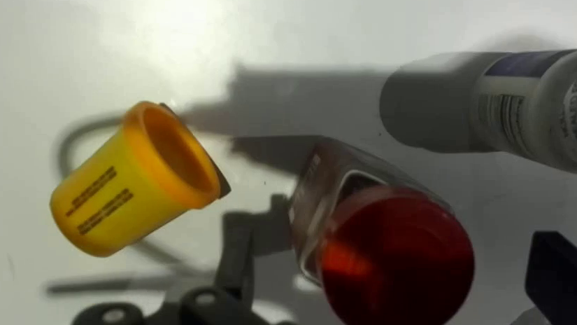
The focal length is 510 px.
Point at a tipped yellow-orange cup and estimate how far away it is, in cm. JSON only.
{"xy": [126, 181], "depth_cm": 19.5}
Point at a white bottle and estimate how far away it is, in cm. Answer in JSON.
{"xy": [521, 108], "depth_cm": 19.5}
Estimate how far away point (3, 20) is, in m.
0.224
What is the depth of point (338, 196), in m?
0.159
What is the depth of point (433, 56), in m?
0.240
